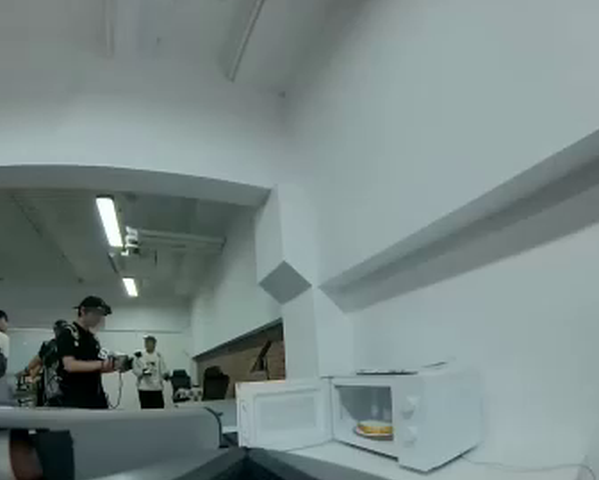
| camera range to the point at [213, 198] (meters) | 1.78 |
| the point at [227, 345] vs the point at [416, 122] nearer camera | point at [416, 122] |
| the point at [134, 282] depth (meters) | 4.90 |
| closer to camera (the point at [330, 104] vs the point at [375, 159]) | point at [375, 159] |
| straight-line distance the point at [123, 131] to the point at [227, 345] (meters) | 2.83 |
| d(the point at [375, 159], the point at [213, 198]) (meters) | 1.05 |
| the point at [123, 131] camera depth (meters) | 1.47 |
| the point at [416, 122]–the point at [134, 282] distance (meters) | 5.57 |
